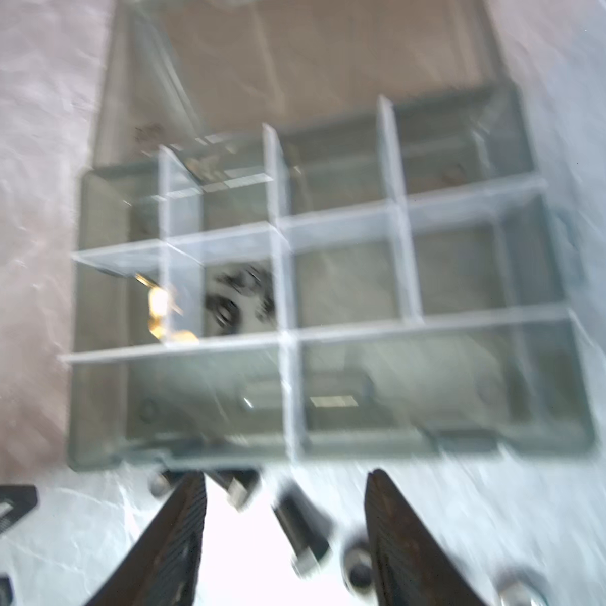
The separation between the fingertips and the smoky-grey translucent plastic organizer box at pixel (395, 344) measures 157 millimeters.
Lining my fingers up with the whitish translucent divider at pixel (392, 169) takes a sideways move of 64 millimeters right.
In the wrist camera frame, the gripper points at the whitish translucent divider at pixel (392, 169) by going up.
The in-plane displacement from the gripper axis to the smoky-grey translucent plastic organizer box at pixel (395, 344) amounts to 76 millimeters right and 45 millimeters down.
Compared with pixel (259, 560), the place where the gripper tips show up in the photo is higher.
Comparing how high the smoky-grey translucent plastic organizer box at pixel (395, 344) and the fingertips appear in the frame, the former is higher.
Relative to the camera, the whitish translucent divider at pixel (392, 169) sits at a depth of 195 millimeters.
